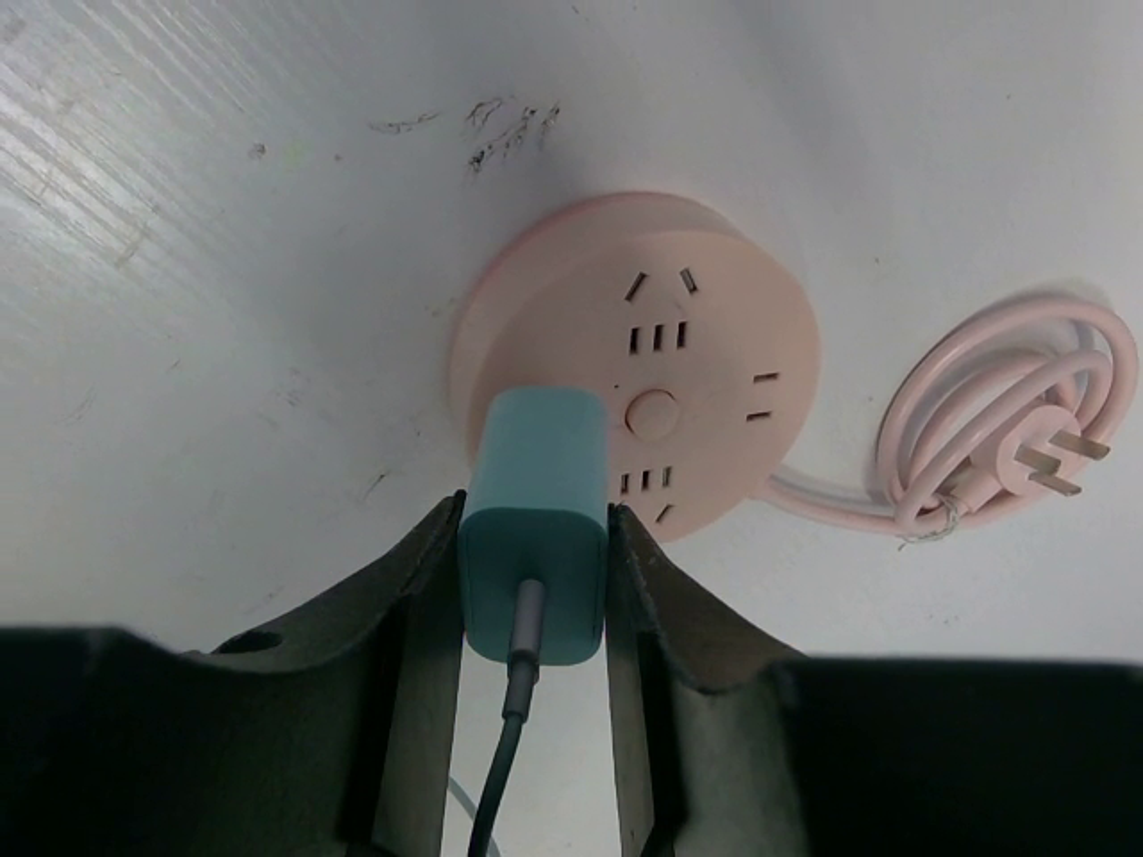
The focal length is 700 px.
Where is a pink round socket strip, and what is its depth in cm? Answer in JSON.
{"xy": [633, 299], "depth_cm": 16.6}
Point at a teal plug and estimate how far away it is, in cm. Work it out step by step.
Position in the image: (533, 525)
Edge pixels: (461, 526), (606, 526)
Size in the image = 606 - 461 = 145 px
Actual size ≈ 2.6 cm
Distance from the camera = focal length * actual size / size in the image = 700 * 2.6 / 145 = 12.6 cm
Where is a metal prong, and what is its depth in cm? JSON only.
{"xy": [1068, 441], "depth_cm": 25.7}
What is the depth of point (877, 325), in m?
0.228
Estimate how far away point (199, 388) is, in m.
0.179
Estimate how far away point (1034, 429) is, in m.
0.258
